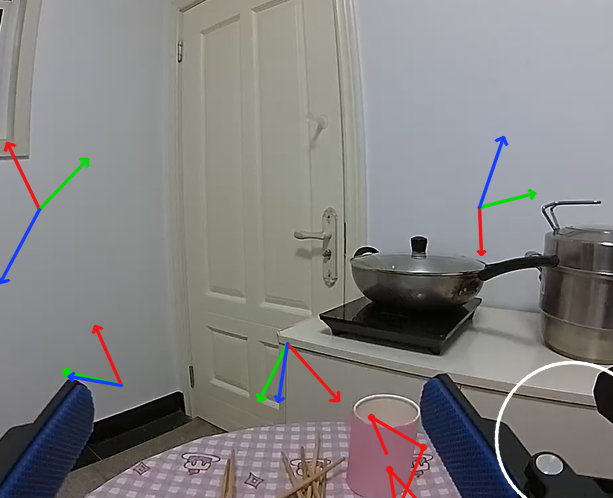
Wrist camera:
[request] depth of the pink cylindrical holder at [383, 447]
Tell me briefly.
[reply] The pink cylindrical holder at [383, 447] sits about 41.2 centimeters away.
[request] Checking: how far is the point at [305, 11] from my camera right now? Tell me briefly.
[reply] About 130.4 centimeters.
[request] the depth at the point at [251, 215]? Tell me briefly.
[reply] 155.3 centimeters or so.
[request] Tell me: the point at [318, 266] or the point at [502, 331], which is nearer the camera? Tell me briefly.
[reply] The point at [502, 331] is closer to the camera.
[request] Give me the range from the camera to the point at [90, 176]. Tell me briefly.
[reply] Estimated at 151.7 centimeters.
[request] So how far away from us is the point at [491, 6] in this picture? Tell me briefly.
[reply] Looks like 94.3 centimeters.
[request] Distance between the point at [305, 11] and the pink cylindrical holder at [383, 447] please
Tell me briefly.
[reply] 139.6 centimeters
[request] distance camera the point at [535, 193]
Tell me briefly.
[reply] Somewhere near 96.0 centimeters.
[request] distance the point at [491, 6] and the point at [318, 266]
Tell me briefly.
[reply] approx 101.2 centimeters
